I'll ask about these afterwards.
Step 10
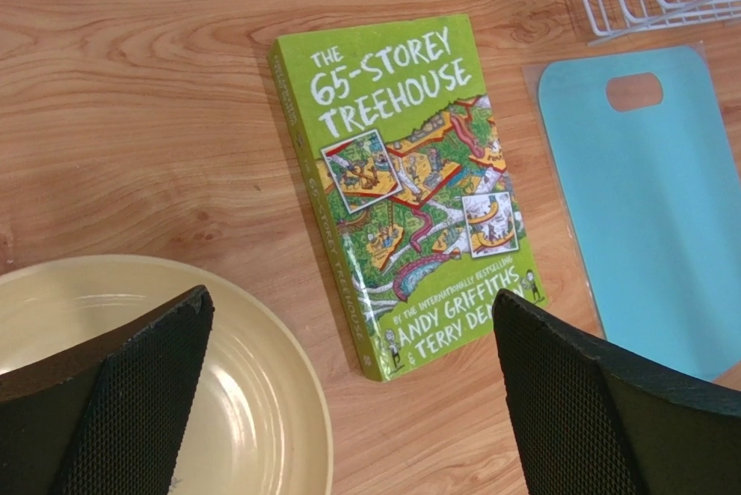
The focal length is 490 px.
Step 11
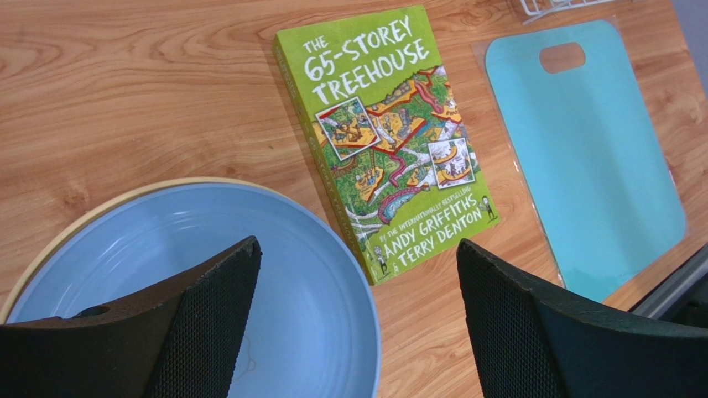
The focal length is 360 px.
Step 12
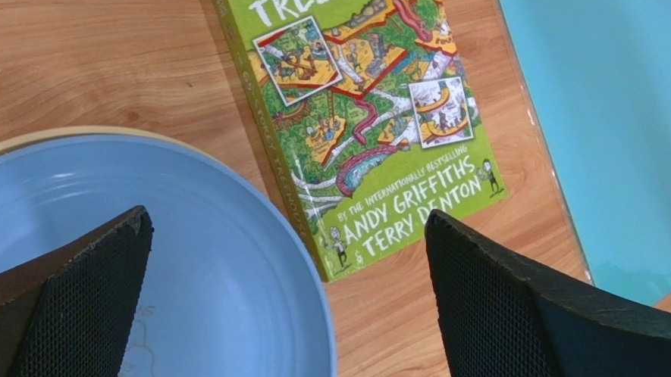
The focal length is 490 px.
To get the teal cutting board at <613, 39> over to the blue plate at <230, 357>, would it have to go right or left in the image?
Left
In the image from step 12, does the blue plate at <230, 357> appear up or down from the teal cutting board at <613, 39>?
Down
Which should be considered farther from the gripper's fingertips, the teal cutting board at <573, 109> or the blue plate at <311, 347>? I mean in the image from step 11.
The teal cutting board
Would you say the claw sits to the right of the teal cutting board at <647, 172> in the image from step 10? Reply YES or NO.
NO
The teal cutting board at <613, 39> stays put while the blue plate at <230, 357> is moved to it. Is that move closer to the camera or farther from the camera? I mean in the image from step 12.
Farther
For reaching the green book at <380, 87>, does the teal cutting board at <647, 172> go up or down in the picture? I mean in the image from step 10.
Up
